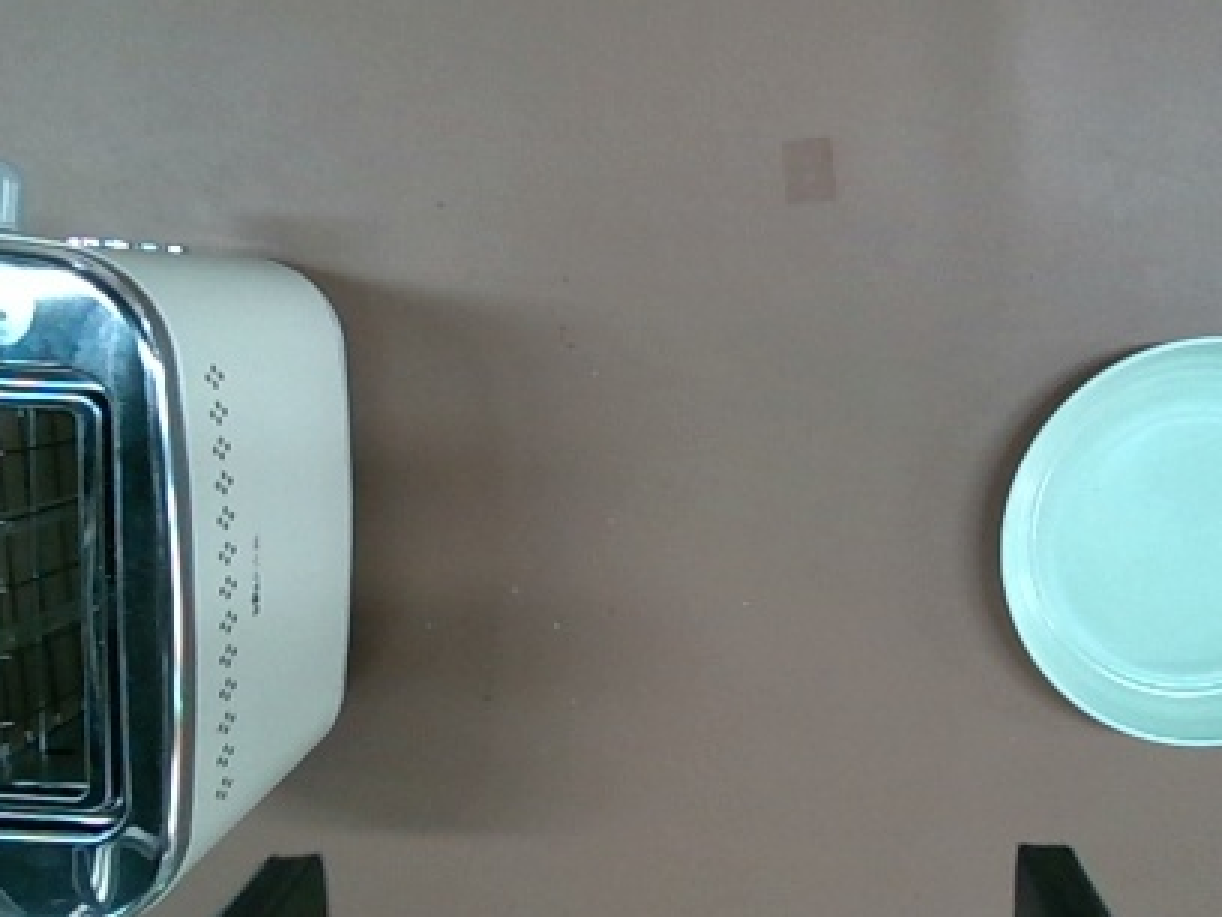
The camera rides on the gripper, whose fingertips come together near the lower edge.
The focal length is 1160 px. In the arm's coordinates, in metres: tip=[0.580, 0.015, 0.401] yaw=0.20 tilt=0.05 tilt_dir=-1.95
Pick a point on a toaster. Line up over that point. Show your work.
Toaster: pixel (133, 403)
Where the gripper would land: (755, 455)
Error right in the picture ≈ -0.203 m
Error up in the picture ≈ 0.048 m
Picture right, in the arm's axes = (cos(yaw), sin(yaw)) = (cos(0.20), sin(0.20)) = (0.980, 0.199)
Picture up, in the arm's axes = (-sin(yaw), cos(yaw)) = (-0.199, 0.980)
Move = error right · picture right + error up · picture up = -0.203 · (0.980, 0.199) + 0.048 · (-0.199, 0.980) = (-0.208, 0.007) m
Goal = tip + move = (0.580, 0.015) + (-0.208, 0.007) = (0.372, 0.022) m
Distance to move = √((-0.208)² + 0.007²) = 0.208 m
Lined up already (within 0.02 m)? 0.208 ≥ 0.02, so no
